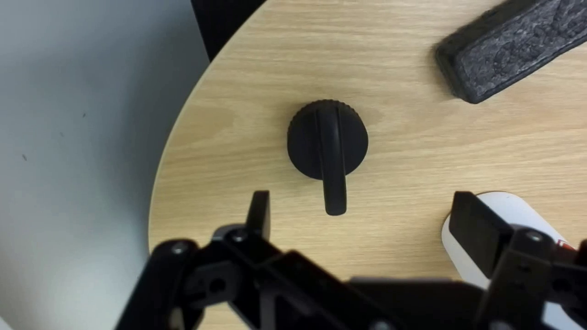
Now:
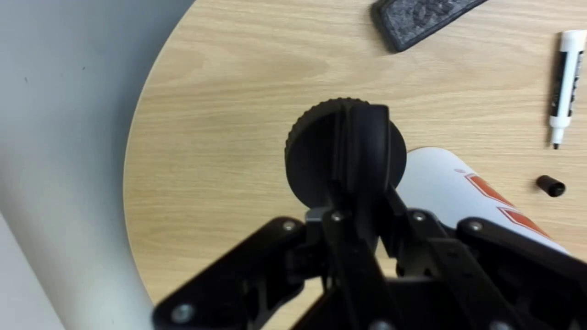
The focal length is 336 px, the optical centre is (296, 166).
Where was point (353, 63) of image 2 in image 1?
[410, 110]
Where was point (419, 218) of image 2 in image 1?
on the gripper
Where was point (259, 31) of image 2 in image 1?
[300, 83]
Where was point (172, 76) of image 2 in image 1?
[197, 137]
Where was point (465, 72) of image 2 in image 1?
[541, 112]
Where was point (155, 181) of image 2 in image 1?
hidden
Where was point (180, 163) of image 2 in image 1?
[211, 224]
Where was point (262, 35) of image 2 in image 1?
[303, 86]
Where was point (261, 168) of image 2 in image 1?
[301, 223]
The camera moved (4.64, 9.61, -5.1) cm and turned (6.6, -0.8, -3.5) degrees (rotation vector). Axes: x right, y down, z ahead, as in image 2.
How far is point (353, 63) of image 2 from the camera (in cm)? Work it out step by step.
In image 1: (410, 110)
Lens distortion: small
Corrected for the turn = (410, 110) rotated by (-6.6, 0.8, 3.5) degrees = (416, 156)
Shift in y = 156 − 63 = 93 px
Pixels from centre = 156 − 166 = -10 px
Depth = (focal length × move down − pixels from centre × move ahead) / shift = (336 × 9.61 − (-10) × (-5.1)) / 93 = (3228.96 − 51) / 93 = 3177.96 / 93 = 34.2 cm
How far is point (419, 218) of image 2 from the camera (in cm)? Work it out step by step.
In image 1: it moves with the camera, so can't triangulate
Depth ≈ 12.6 cm
